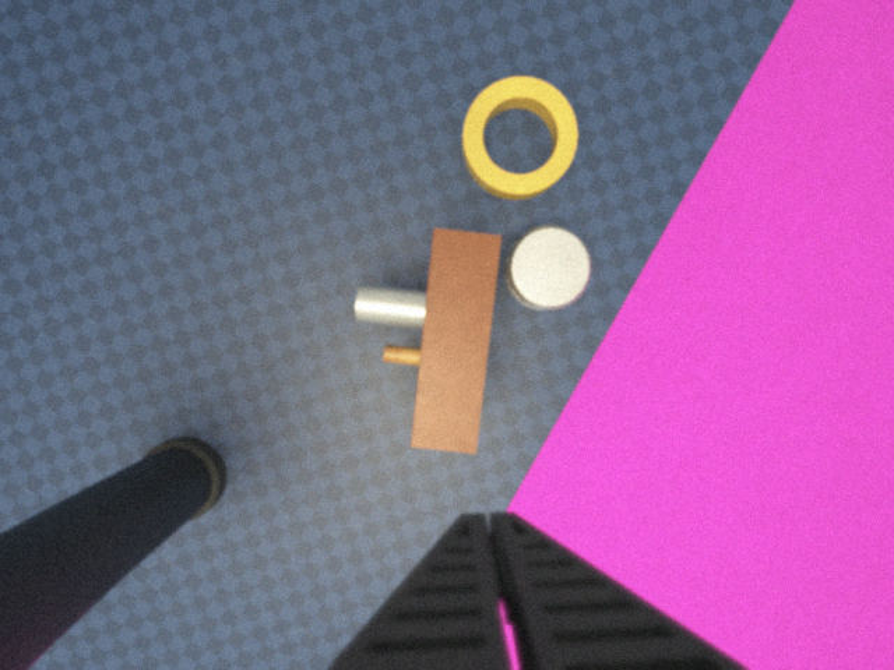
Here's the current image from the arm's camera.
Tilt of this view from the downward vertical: 4°
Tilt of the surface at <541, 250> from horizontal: 0°
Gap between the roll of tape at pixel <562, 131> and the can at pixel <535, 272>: 3.6 centimeters
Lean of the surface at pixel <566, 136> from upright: 90°
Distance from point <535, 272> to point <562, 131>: 14.4 centimeters
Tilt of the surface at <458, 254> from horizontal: 0°
